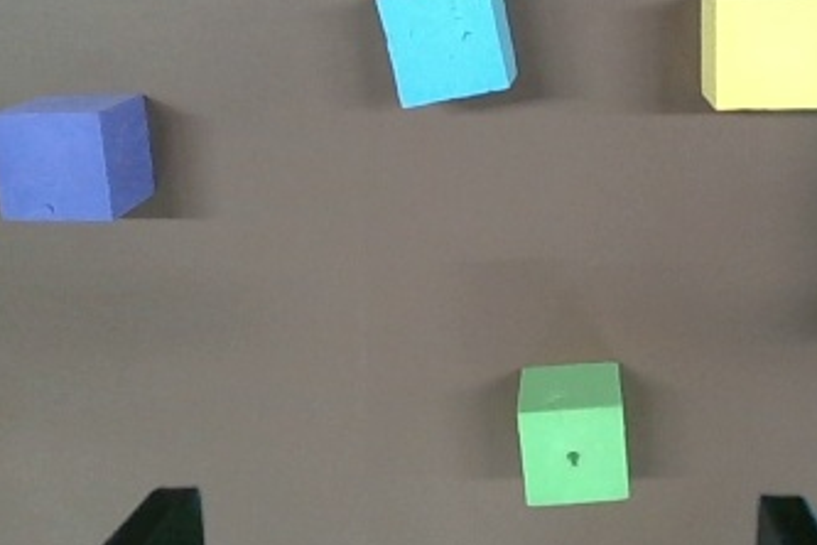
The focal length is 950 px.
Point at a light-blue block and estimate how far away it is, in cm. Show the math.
Pixel: (450, 33)
Edge pixels: (391, 51), (509, 28)
Size in pixels = √((509 − 391)² + (51 − 28)²) = 120 px
Actual size ≈ 6.2 cm
Depth = focal length × actual size / size in pixels = 950 × 6.2 / 120 = 49.1 cm
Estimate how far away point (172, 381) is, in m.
0.602
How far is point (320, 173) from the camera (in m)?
0.567
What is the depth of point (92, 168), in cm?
50.5
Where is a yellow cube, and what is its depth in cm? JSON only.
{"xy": [771, 38], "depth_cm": 48.1}
